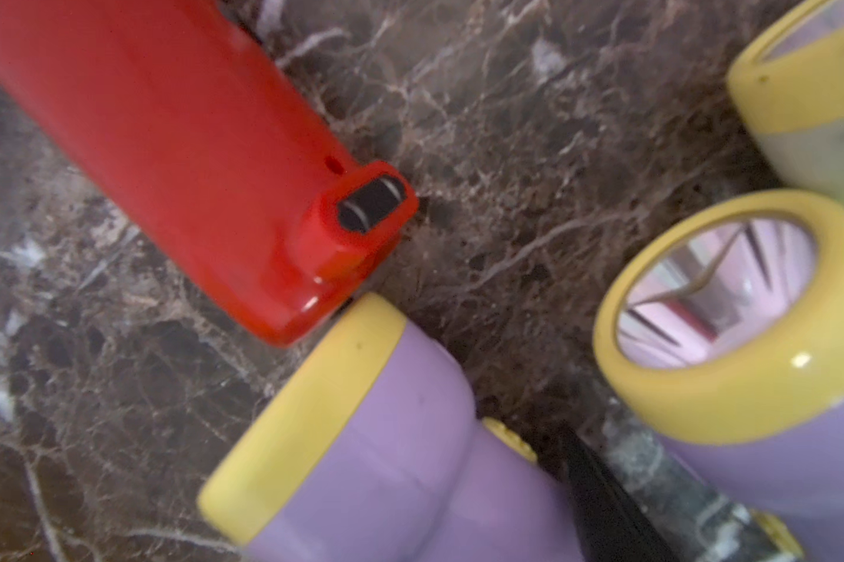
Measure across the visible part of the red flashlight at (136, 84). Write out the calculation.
True span ≈ 3.5 cm
Edges: (67, 154), (216, 5)
Span in the image = √((216 - 67)² + (154 - 5)²) = 211 px
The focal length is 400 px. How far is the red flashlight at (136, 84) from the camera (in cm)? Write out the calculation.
Depth = focal length × true span / span in the image = 400 × 3.5 / 211 = 6.6 cm
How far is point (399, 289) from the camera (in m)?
0.095
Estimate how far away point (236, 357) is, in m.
0.101
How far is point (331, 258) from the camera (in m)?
0.067
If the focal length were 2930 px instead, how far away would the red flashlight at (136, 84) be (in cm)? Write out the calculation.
Depth = focal length × true span / span in the image = 2930 × 3.5 / 211 = 48.6 cm
